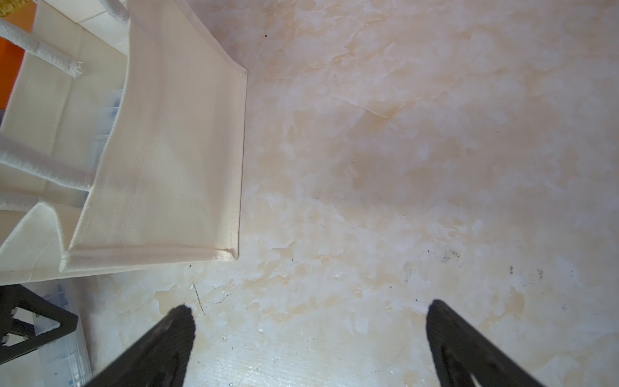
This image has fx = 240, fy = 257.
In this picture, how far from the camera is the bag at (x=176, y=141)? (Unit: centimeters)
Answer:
21
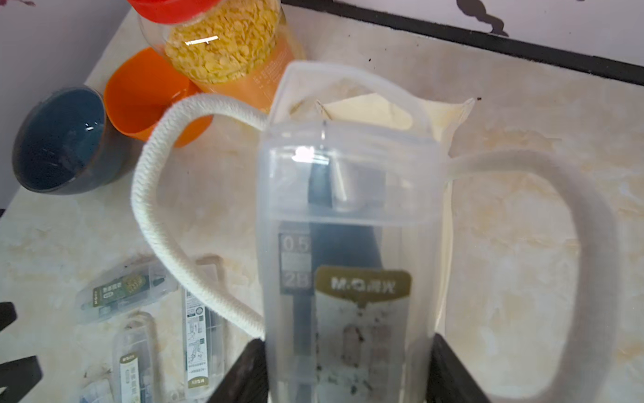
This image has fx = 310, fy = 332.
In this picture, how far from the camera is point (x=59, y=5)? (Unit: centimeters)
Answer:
53
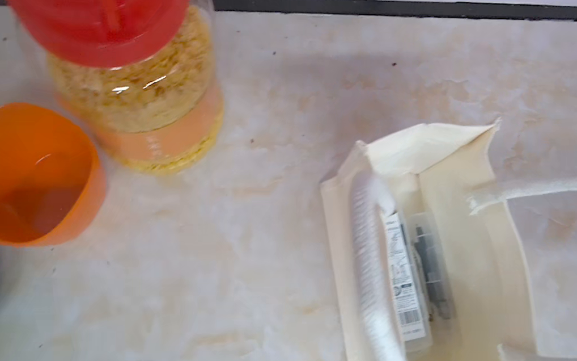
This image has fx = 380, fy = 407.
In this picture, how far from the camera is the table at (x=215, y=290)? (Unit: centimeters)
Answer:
38
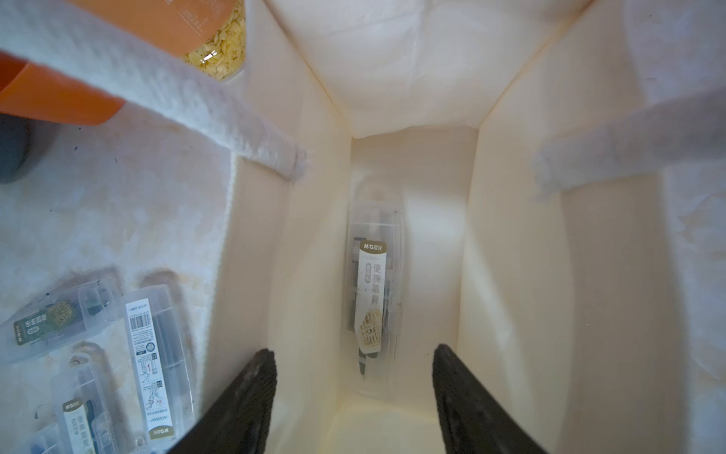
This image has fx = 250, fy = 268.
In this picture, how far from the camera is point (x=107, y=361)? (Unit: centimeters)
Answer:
25
